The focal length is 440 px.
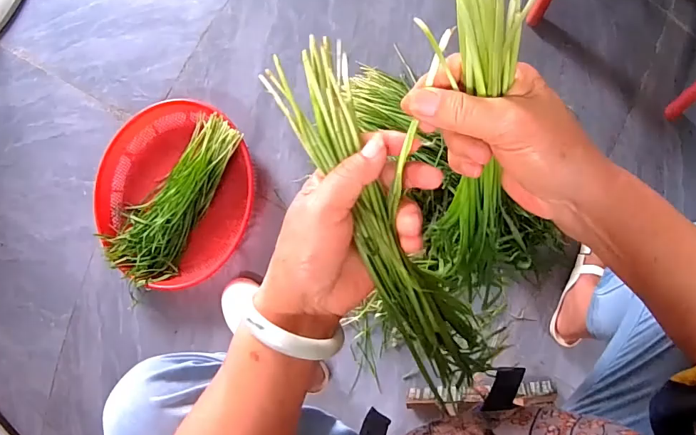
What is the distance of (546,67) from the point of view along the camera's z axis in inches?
27.67

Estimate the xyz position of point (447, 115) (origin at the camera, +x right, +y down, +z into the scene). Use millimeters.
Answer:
(55, -58, 237)

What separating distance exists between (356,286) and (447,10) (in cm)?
63.8

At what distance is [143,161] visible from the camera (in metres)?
0.842

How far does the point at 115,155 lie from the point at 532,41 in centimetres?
82.6

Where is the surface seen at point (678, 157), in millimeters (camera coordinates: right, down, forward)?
(622, -137, 653)

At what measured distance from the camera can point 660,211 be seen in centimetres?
21.5

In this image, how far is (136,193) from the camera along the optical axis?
0.858 metres

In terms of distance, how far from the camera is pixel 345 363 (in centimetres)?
74.8

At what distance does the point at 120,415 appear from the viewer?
0.307m

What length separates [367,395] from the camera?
0.733 m

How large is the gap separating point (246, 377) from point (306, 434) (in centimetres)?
14.9

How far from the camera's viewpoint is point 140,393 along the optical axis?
311 millimetres

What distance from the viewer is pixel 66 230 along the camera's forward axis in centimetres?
85.9

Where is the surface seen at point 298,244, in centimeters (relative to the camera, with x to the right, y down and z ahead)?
(-3.1, 1.6, 27.1)
